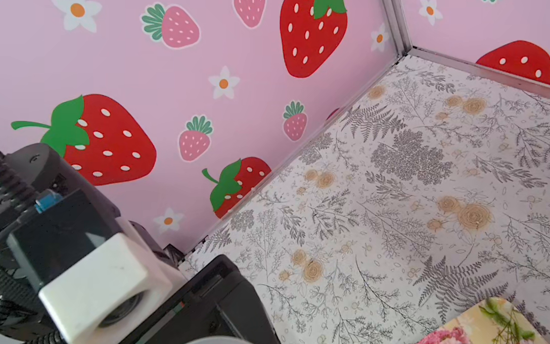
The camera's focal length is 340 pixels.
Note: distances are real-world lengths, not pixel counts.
point-to-point distance the spot at pixel 529,213–the spot at pixel 110,65: 27.3 inches
the spot at pixel 399,107–the spot at pixel 162,100 distance: 18.9 inches
the spot at pixel 429,14 distance from lens: 28.0 inches
viewer distance to the spot at pixel 529,213: 17.8 inches
the spot at pixel 110,65 z-depth: 23.9 inches
depth at the spot at pixel 209,73: 26.9 inches
distance camera to the spot at pixel 162,100: 26.3 inches
